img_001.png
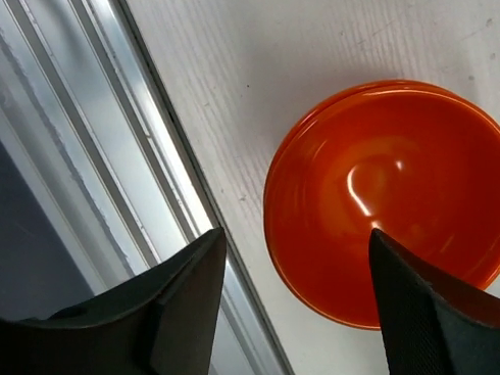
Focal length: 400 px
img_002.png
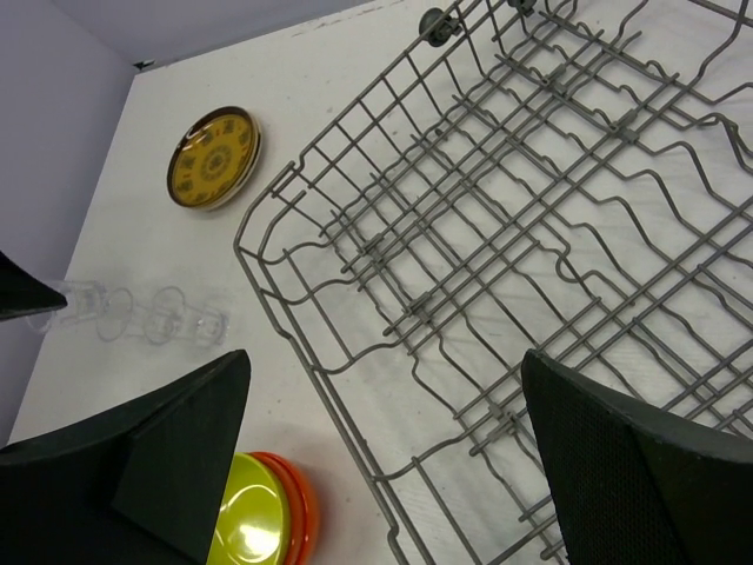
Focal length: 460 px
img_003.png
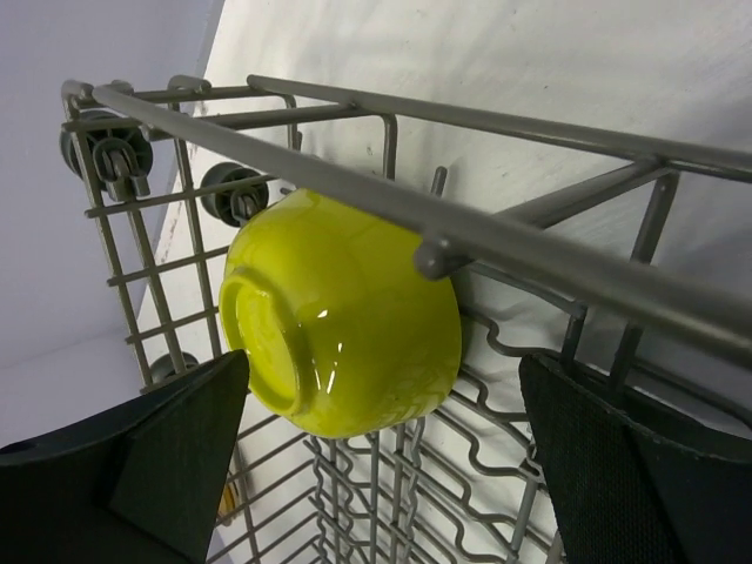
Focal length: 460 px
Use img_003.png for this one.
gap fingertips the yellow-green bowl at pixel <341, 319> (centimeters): 1.7
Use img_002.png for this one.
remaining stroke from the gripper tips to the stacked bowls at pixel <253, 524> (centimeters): 1.3
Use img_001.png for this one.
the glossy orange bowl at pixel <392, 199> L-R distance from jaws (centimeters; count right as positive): +5.2
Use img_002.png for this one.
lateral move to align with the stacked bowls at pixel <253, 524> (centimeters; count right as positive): -11.0
